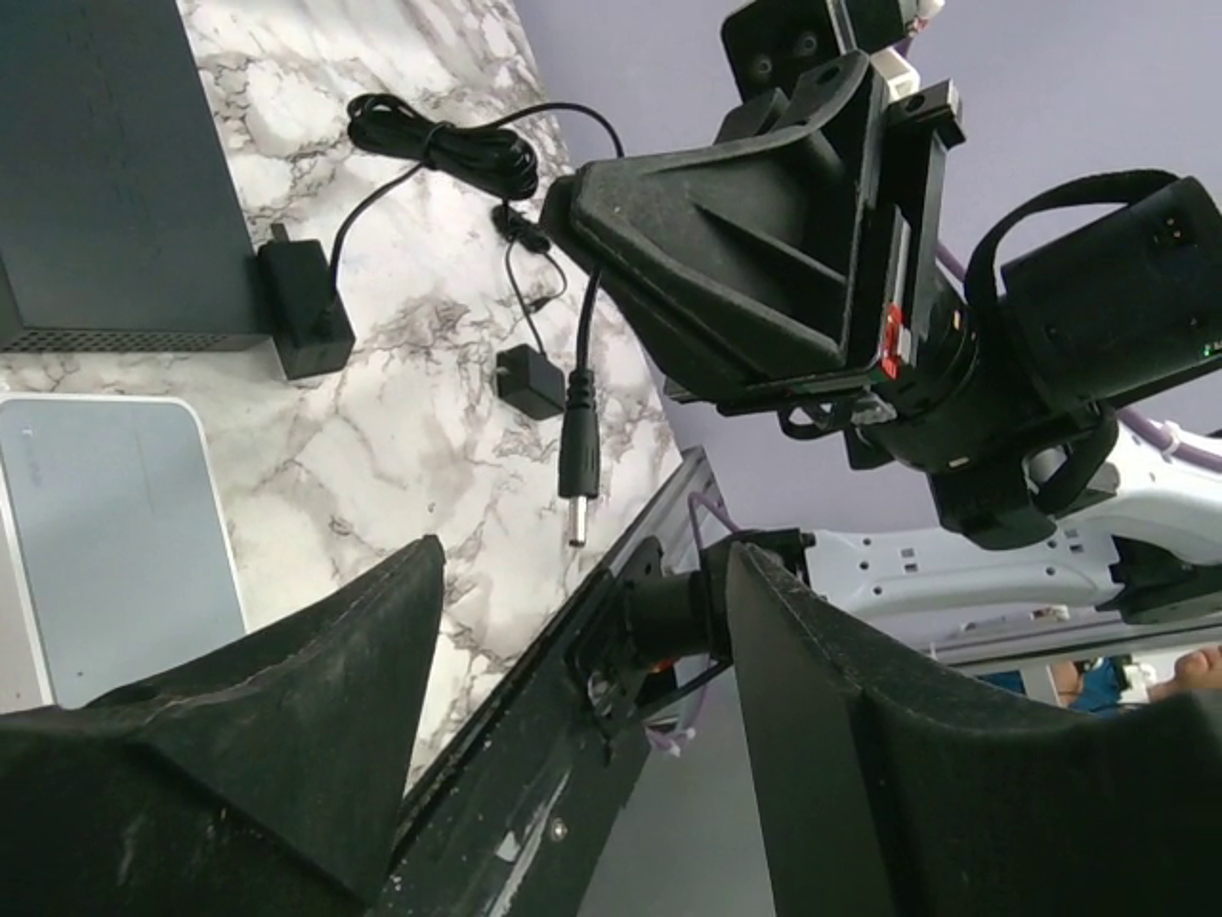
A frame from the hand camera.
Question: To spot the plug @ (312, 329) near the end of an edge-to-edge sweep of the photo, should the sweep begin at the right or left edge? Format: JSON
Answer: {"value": "right"}

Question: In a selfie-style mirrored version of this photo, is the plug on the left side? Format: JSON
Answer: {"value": "no"}

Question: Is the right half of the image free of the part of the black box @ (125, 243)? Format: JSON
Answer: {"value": "yes"}

